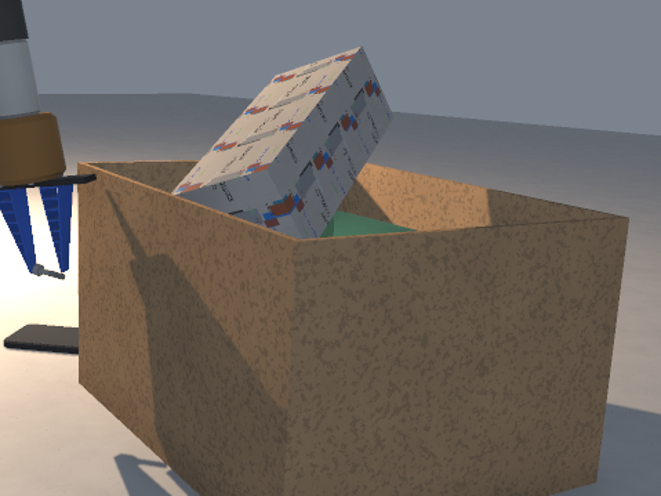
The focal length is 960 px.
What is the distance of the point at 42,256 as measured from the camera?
4.931 feet

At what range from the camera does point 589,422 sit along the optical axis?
2.517 ft

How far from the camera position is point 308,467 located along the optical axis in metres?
0.62

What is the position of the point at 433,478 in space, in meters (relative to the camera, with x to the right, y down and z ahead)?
(0.074, 0.165, 0.684)

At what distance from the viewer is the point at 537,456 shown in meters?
0.74

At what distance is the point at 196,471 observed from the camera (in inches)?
28.58

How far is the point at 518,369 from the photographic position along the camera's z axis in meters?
0.71

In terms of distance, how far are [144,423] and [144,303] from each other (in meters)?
0.10

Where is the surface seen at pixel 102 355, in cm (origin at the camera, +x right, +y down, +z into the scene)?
(-21.1, 10.0, 88.5)

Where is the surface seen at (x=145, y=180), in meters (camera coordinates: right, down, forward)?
(-0.182, -0.066, 0.943)

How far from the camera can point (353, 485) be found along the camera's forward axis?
2.114 feet

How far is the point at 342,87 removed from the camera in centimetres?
83.6

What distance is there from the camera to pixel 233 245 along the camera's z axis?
649 millimetres

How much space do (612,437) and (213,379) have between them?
0.41 m
